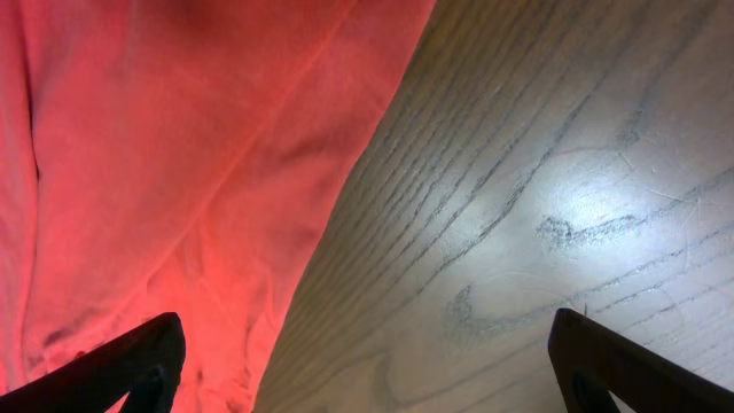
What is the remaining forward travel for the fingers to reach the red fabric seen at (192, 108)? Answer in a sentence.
Ignoring sideways offset, the red fabric seen at (192, 108) is ahead of the fingertips along the approach axis by 10.8 centimetres.
